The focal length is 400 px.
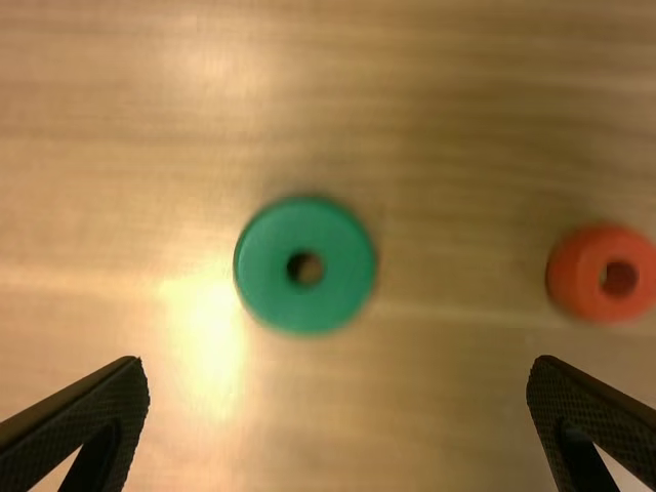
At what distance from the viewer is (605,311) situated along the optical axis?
16.4cm

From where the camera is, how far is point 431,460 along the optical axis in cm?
19.1

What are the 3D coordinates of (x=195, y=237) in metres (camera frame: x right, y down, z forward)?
(-0.060, -0.003, 0.176)

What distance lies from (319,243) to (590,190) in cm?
12.4

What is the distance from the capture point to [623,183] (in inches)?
6.98

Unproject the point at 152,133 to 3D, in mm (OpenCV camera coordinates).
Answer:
(-77, -47, 171)

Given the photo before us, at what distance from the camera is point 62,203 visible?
0.173 m

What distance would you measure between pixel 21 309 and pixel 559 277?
9.37 inches

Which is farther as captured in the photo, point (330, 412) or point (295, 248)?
point (330, 412)

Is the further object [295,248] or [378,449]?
[378,449]

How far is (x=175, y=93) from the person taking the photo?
0.169 metres

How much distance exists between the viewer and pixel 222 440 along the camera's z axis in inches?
7.39

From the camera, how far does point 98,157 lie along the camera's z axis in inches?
6.74

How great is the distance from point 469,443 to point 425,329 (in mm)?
61

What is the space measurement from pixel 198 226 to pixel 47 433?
12.2 cm

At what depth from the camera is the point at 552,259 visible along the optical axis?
0.173 m
